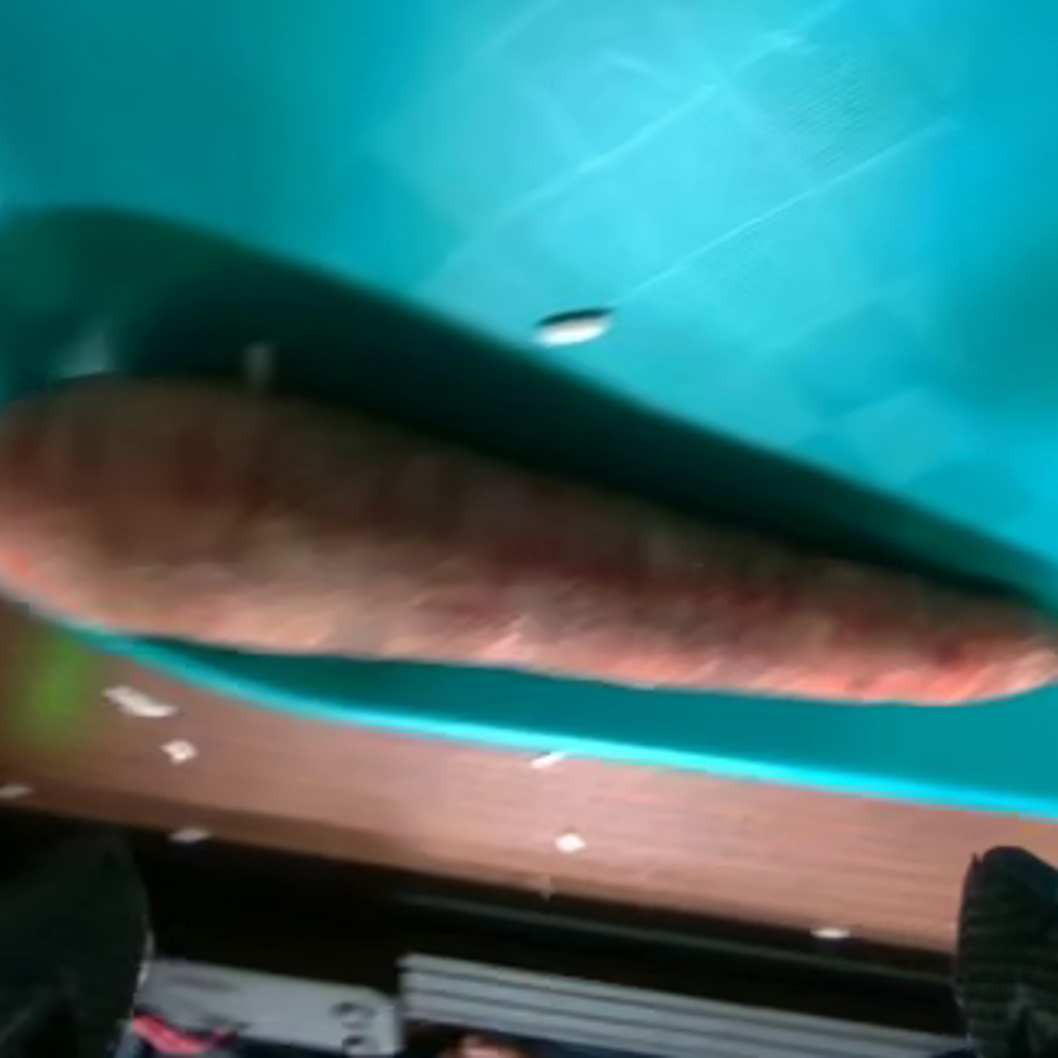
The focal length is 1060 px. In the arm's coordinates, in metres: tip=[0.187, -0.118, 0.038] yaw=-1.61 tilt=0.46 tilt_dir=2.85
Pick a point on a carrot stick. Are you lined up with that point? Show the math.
Carrot stick: pixel (483, 561)
Where the gripper would land: (579, 641)
Error right in the image ~ -0.010 m
Error up in the image ~ 0.009 m
Image right, in the arm's axes = (cos(yaw), sin(yaw)) = (cos(-1.61), sin(-1.61)) = (-0.039, -0.999)
Image up, in the arm's axes = (-sin(yaw), cos(yaw)) = (0.999, -0.039)
Move = error right * image right + error up * image up = -0.010 * (-0.039, -0.999) + 0.009 * (0.999, -0.039) = (0.009, 0.010) m
New position = tip + move = (0.187, -0.118) + (0.009, 0.010) = (0.196, -0.108) m
Distance to move = sqrt(0.009**2 + 0.010**2) = 0.013 m
Lined up (within 0.02 m)? 0.013 < 0.02, so yes
